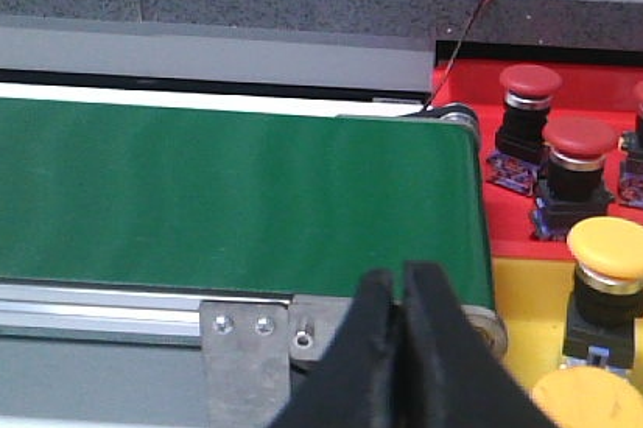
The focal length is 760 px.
The red button seen at (576, 136) width?
Answer:
My estimate is 3.7 cm.
Which object has the greater depth, the yellow button seen at (611, 245) or the red button seen at (576, 136)?
Answer:
The red button is deeper.
